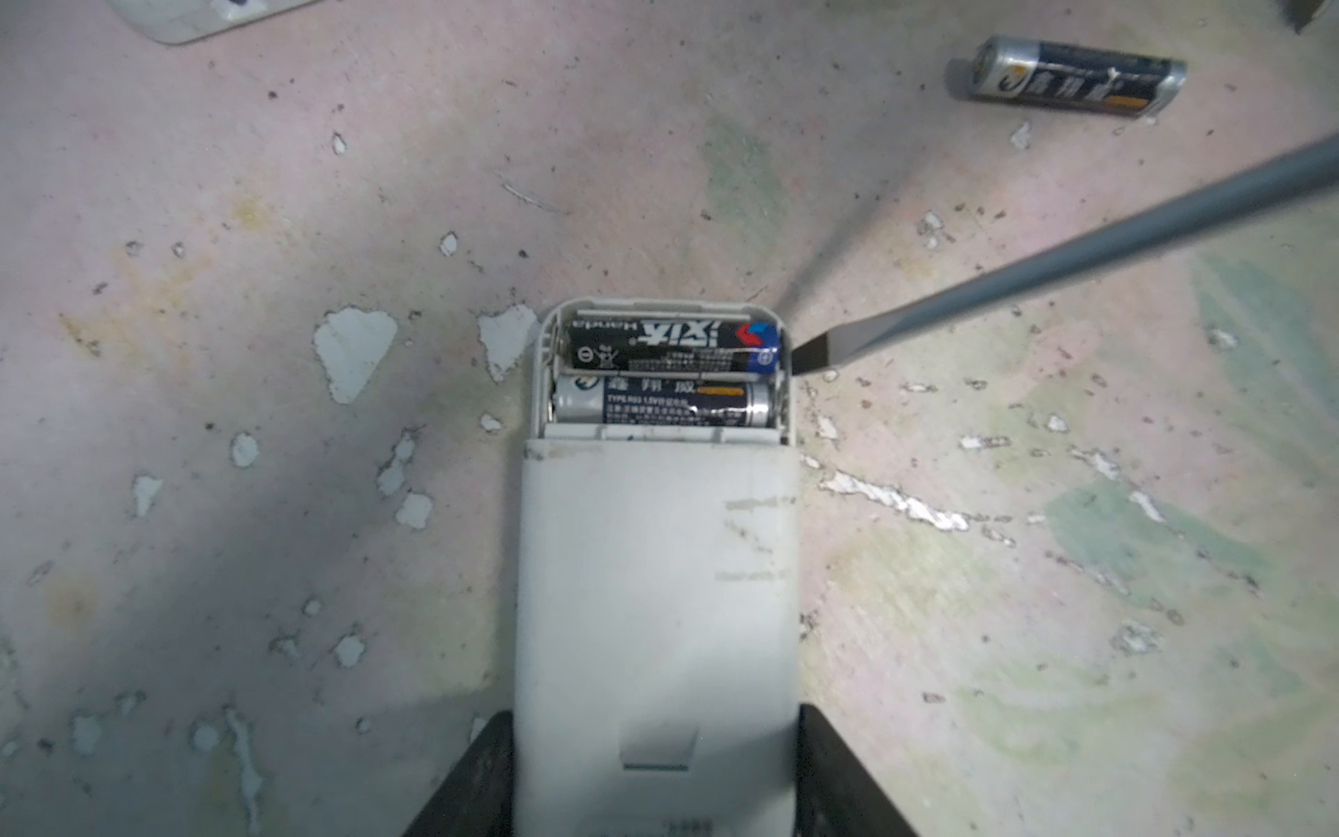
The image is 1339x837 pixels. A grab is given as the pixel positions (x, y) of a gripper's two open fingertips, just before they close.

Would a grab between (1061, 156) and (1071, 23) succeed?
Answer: Yes

